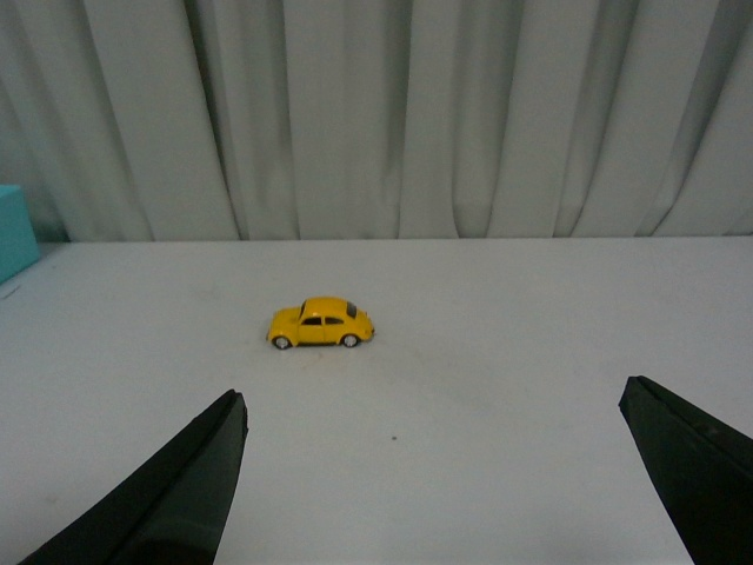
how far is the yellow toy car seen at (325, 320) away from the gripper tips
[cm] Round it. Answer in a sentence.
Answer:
I'd put it at 39 centimetres.
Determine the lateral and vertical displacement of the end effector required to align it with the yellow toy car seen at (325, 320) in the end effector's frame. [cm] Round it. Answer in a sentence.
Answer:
Move 6 centimetres left and 20 centimetres down.
